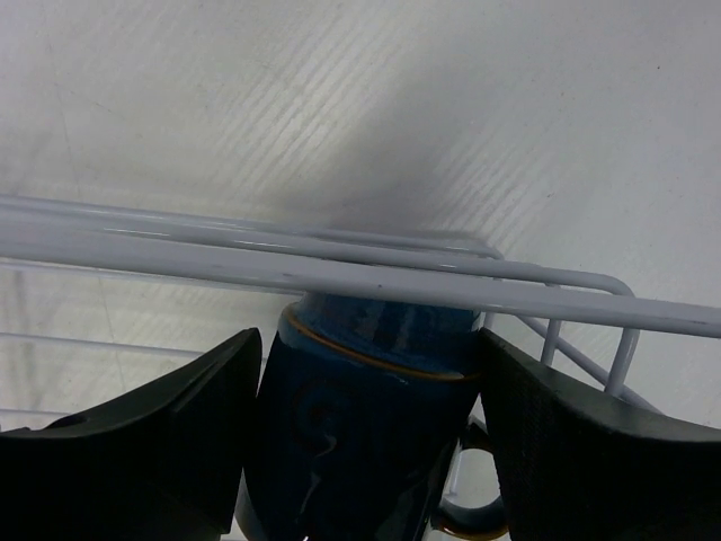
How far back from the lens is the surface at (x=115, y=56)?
around 154 millimeters
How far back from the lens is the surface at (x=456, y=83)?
around 159 millimeters
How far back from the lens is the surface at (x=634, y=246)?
around 179 millimeters
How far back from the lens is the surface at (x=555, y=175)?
around 169 millimeters
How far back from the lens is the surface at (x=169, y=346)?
around 186 millimeters
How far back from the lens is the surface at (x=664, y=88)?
around 161 millimeters
